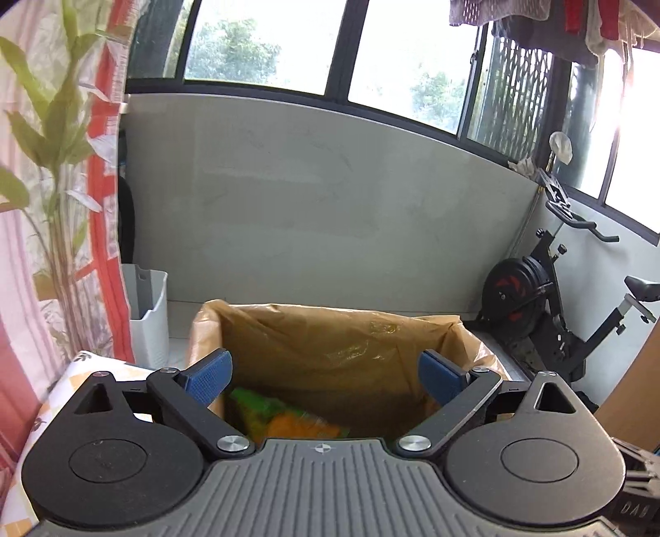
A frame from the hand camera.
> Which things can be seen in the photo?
A brown-lined open container with a green and orange item inside, a white bin, an exercise bike, a floral curtain, hanging laundry and windows.
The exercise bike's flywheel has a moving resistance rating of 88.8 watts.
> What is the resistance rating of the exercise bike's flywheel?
The flywheel's resistance rating is 88.8 watts.
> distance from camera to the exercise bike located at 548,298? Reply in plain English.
I'd say 4.2 ft.
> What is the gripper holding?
Nothing
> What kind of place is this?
A balcony or sunroom with windows
